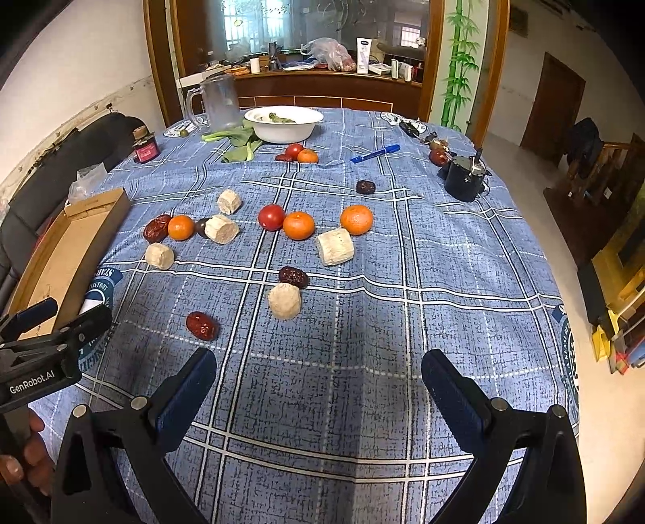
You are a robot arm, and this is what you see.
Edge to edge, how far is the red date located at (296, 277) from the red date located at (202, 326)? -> roughly 69 mm
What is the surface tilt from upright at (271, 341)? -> roughly 90°
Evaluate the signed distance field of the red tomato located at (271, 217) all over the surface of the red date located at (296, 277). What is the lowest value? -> roughly 64 mm
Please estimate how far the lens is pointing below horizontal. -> roughly 50°
